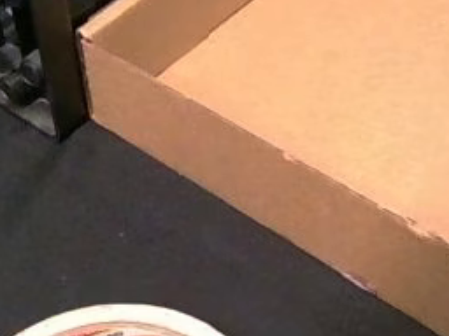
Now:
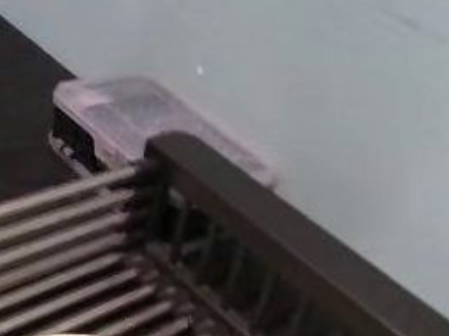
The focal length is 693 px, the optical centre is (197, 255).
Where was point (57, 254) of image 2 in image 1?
out of view
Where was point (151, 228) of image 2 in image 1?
out of view
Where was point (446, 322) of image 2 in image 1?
out of view
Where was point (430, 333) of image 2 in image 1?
out of view
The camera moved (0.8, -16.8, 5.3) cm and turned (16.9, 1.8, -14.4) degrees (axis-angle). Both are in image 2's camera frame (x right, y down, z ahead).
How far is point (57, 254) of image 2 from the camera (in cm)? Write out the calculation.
Same point in image 1: out of view, so can't triangulate
Depth by eye ~ 39.2 cm
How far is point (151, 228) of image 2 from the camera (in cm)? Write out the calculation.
Same point in image 1: out of view, so can't triangulate
Depth by eye ~ 42.3 cm
